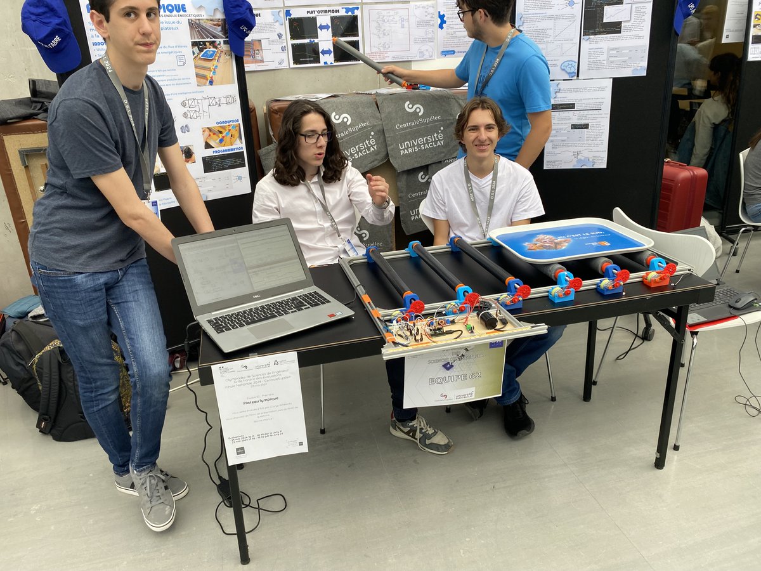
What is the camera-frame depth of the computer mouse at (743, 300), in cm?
228.1
